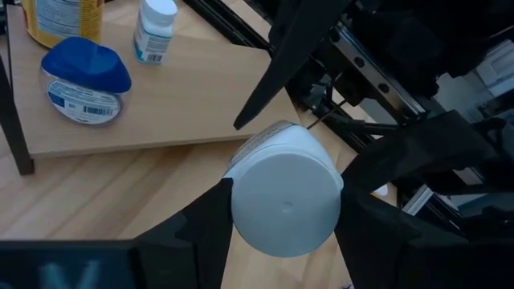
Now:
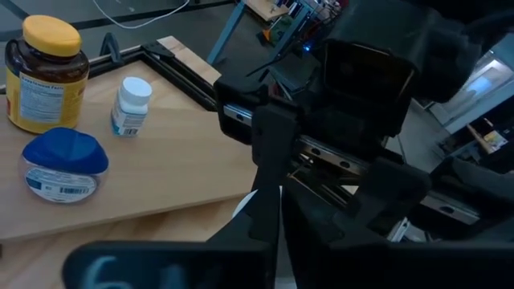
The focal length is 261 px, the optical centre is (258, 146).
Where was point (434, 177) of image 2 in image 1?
moved
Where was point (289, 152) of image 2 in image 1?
moved
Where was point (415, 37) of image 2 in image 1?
moved
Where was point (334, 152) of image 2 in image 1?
moved
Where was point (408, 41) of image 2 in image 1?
moved
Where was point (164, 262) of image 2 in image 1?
on the gripper
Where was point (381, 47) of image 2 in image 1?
moved
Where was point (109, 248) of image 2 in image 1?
on the gripper
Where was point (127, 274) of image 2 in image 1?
on the gripper
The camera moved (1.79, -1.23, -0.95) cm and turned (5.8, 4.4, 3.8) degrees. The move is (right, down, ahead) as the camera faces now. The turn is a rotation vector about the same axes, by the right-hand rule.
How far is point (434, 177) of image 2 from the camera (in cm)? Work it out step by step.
Match in image 1: it moved, so can't triangulate
Estimated depth ≈ 14.8 cm
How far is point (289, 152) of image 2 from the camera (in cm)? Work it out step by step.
Match in image 1: it moved, so can't triangulate
Estimated depth ≈ 15.5 cm
